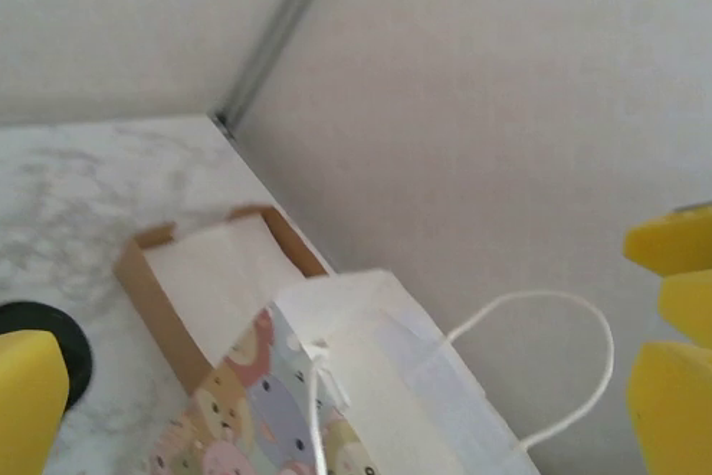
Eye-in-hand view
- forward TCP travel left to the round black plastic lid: 22 centimeters
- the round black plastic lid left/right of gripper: Left
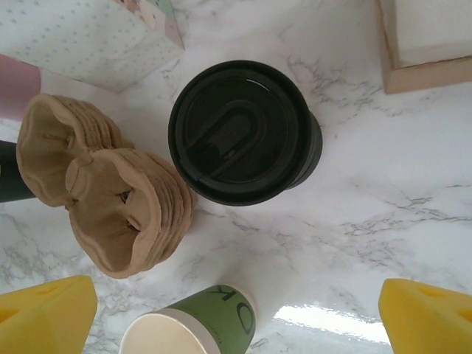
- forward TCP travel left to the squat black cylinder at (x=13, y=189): 23 centimeters
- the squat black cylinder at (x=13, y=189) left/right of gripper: Left
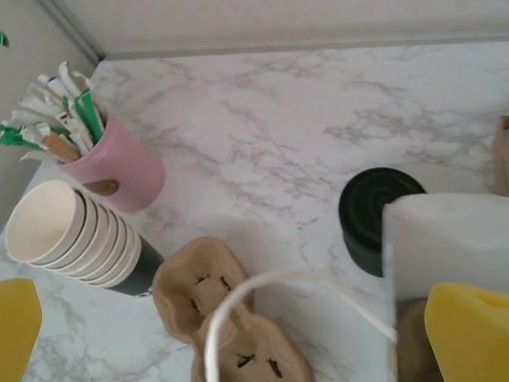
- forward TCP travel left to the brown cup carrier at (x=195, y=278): 30 centimeters
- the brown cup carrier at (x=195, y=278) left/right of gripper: Left
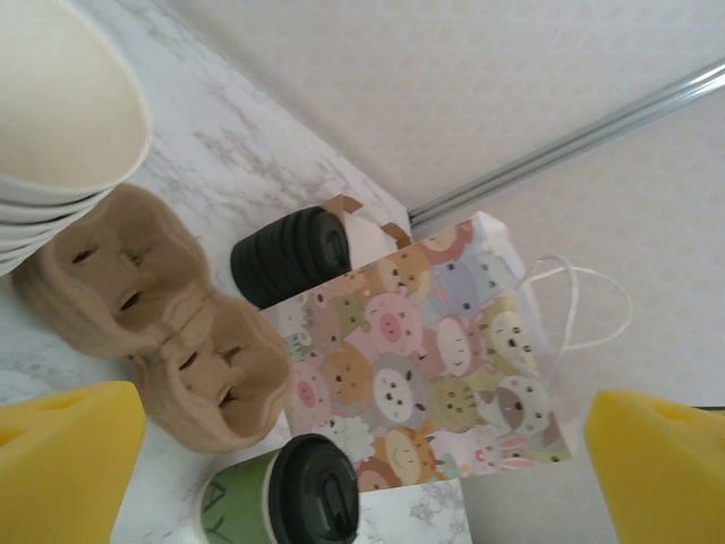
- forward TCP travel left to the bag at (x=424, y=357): 24 centimeters
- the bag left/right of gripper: Right
